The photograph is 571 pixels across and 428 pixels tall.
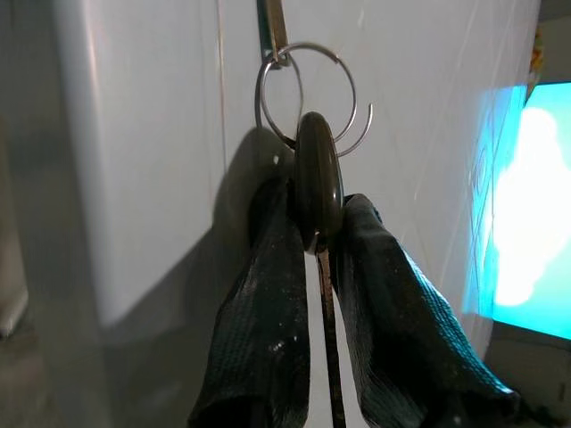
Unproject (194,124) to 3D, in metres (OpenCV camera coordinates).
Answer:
(-0.021, -0.020, 0.084)

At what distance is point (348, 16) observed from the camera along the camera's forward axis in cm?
12.7

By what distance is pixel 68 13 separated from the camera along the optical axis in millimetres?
61

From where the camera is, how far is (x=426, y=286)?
0.218 ft

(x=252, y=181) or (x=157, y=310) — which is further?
(x=252, y=181)

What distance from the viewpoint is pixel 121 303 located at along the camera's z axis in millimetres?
72

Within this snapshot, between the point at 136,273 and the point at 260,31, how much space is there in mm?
70

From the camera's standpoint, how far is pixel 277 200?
3.62 inches

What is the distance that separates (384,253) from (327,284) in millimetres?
22

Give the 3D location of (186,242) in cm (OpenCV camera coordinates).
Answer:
(-2.3, 0.8, 8.4)

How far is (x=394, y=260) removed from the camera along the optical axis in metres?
0.068

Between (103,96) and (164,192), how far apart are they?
2.3 cm

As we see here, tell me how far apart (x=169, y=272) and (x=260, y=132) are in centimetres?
4.7

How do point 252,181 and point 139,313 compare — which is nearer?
point 139,313

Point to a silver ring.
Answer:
[307, 45]

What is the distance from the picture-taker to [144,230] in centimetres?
7.5

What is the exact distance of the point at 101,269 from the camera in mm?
69

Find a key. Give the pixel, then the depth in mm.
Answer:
(318, 174), 84 mm

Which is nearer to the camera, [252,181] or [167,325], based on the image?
[167,325]
